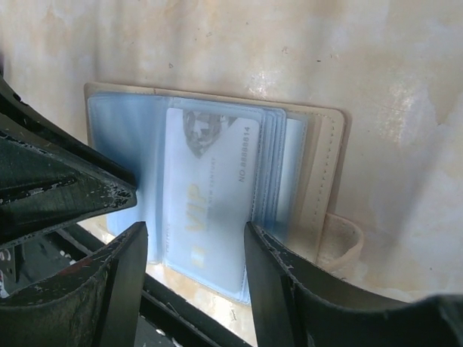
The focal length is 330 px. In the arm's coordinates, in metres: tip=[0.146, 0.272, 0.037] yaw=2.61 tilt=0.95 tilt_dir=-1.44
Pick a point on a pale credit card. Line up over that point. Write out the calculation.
Pale credit card: pixel (211, 139)
Where the gripper would land: (220, 219)
Offset right in the picture ≈ -0.004 m
Offset up in the picture ≈ 0.039 m
Picture right, in the arm's axes = (cos(yaw), sin(yaw)) = (cos(2.61), sin(2.61)) = (-0.862, 0.507)
Picture up, in the arm's axes = (-sin(yaw), cos(yaw)) = (-0.507, -0.862)
Move = offset right * picture right + offset up * picture up = -0.004 * (-0.862, 0.507) + 0.039 * (-0.507, -0.862) = (-0.016, -0.036) m
Goal = tip + move = (0.146, 0.272) + (-0.016, -0.036) = (0.130, 0.236) m
Length of the move = sqrt((-0.016)^2 + (-0.036)^2) = 0.039 m
Already lined up (within 0.02 m)? 0.039 >= 0.02, so no
